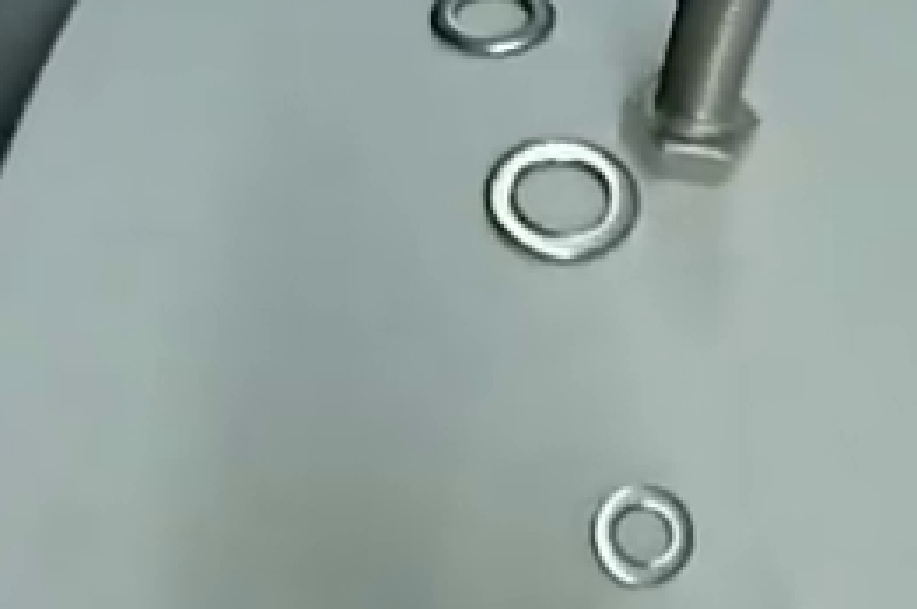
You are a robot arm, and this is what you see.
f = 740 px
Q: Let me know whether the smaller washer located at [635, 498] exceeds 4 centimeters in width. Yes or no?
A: no
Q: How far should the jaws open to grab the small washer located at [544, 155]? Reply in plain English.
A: I'd say 3.5 centimeters.
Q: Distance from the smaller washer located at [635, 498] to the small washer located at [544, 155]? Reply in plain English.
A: approx 8.7 centimeters
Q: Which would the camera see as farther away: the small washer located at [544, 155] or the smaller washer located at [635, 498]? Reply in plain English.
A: The small washer, by depth.
